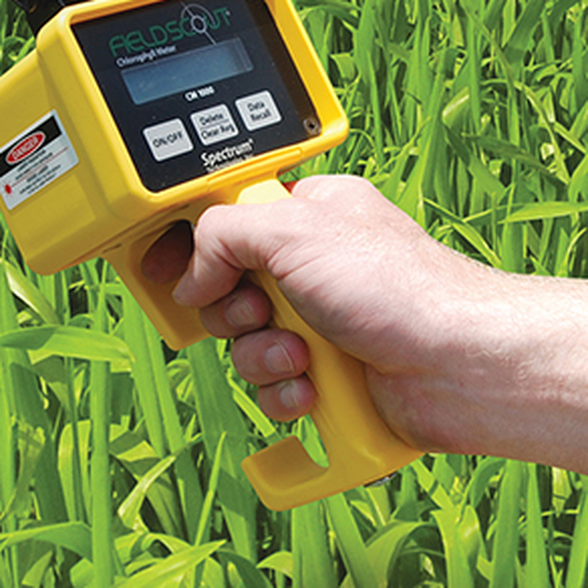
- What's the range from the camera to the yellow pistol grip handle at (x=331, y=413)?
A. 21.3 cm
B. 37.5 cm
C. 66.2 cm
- C
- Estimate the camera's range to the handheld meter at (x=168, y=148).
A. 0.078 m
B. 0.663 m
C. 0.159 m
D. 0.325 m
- B
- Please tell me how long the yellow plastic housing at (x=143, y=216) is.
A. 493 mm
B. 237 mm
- B
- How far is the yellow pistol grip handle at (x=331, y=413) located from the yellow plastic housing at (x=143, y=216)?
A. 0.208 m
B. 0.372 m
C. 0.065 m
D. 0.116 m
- D
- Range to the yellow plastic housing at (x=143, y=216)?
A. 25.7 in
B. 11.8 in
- A
